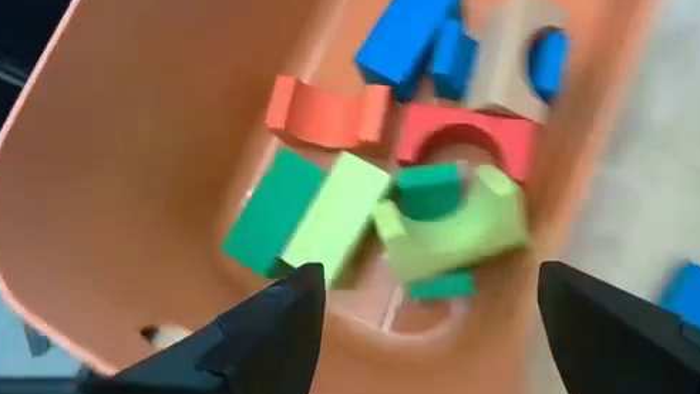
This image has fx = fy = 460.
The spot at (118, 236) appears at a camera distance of 208 millimetres.
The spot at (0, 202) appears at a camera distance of 174 millimetres.
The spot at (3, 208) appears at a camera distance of 174 millimetres.
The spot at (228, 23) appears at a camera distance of 237 millimetres.
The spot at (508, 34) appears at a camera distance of 209 millimetres.
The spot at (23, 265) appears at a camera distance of 165 millimetres.
